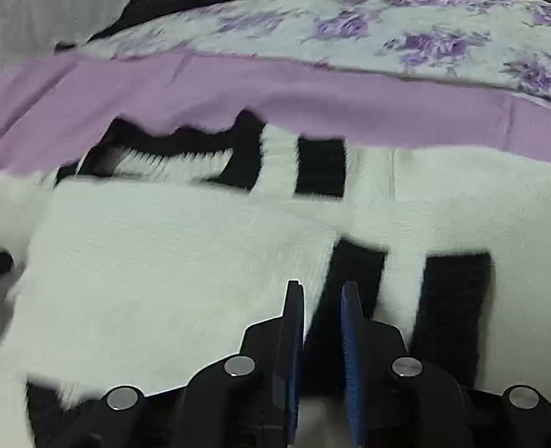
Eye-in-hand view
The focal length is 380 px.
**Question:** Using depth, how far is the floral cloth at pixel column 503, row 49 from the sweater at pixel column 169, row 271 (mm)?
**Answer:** Approx. 217 mm

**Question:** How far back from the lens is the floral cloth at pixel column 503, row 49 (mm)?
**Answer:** Approx. 177 mm

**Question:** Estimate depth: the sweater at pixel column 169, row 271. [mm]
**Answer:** Approx. 163 mm

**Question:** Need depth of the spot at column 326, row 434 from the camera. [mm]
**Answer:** Approx. 110 mm

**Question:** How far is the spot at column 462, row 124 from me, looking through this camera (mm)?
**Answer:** Approx. 164 mm

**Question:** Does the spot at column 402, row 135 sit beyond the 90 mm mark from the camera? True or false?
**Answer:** True

